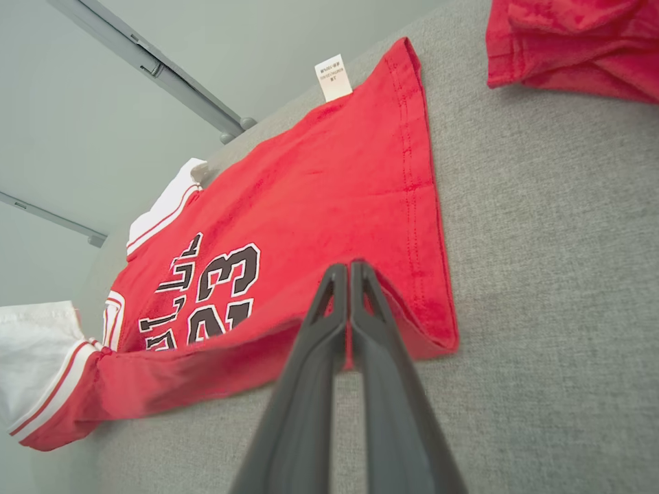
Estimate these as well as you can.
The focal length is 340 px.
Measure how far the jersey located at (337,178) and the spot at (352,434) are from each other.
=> About 6.2 inches
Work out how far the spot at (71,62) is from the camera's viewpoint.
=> About 26.1 inches
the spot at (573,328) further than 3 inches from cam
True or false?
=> True
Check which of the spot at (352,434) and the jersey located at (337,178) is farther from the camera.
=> The jersey located at (337,178)
